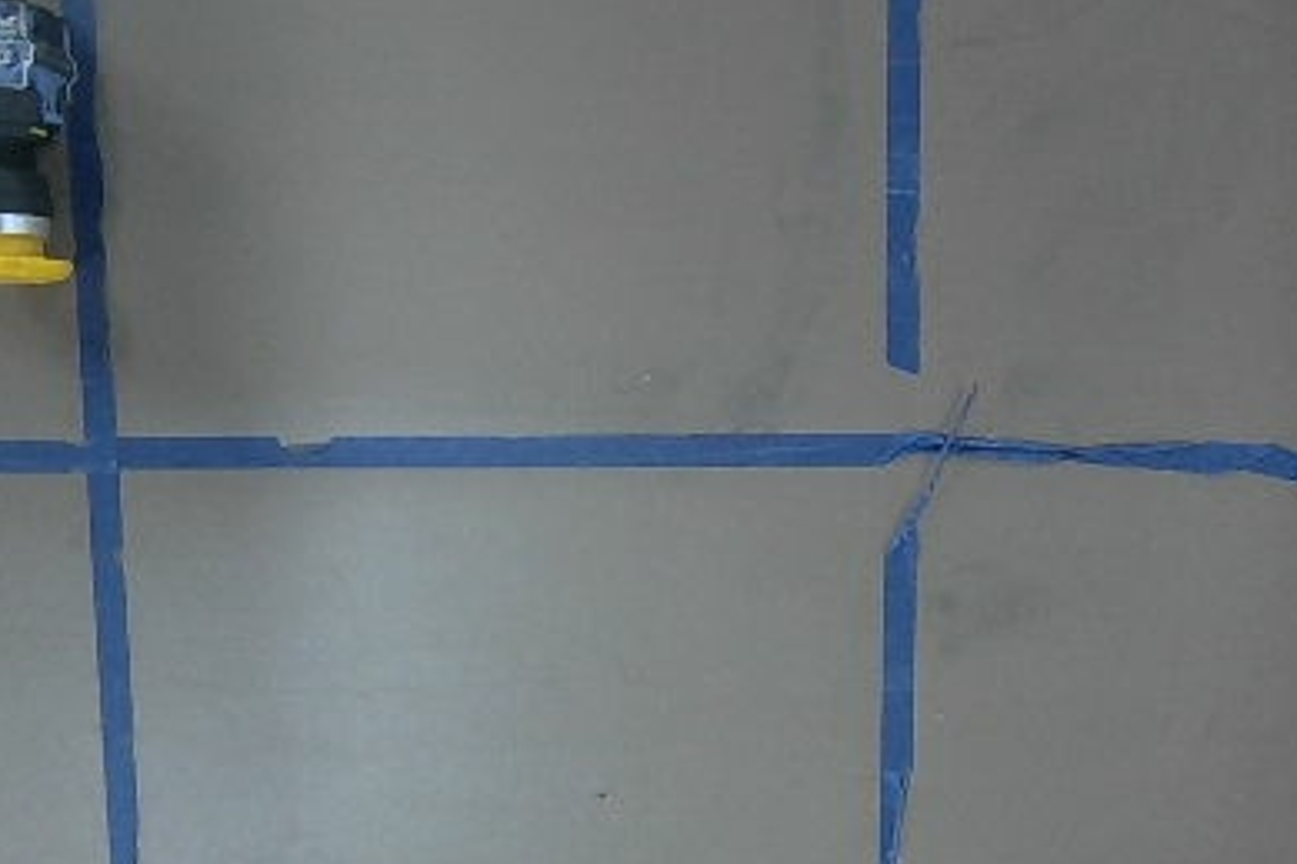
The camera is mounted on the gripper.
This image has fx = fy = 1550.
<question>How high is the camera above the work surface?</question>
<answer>0.464 metres</answer>
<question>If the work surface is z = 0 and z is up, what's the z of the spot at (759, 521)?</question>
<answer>0.000 metres</answer>
